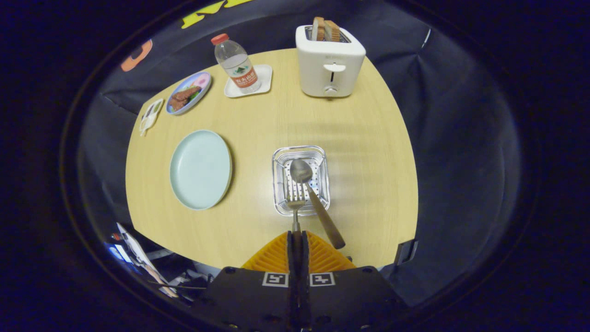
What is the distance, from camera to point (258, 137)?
32.7 centimetres

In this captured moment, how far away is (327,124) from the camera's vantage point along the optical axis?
324 millimetres

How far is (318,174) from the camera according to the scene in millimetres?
304

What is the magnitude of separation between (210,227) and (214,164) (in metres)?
0.18

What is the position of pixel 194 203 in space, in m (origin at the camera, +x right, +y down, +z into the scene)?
(-0.265, 0.094, 0.297)

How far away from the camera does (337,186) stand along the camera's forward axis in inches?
11.85

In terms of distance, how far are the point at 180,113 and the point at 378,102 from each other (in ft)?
2.00

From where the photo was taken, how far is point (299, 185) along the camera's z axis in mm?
293

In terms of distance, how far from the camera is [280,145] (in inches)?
12.65

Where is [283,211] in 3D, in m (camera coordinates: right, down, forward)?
(-0.033, 0.096, 0.295)

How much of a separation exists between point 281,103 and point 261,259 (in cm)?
36.6

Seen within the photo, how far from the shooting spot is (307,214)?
0.926 feet

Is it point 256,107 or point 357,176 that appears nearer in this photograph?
point 357,176

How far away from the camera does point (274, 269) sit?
7.4 cm

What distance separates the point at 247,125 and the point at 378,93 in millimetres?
376

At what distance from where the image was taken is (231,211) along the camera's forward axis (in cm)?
30.1

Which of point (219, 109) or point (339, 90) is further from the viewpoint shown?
point (219, 109)

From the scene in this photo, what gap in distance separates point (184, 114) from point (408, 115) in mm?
880

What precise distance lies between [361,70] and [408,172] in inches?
14.95

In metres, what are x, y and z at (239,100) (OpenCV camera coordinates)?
(-0.167, -0.225, 0.347)

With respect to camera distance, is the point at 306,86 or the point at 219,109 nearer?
the point at 306,86
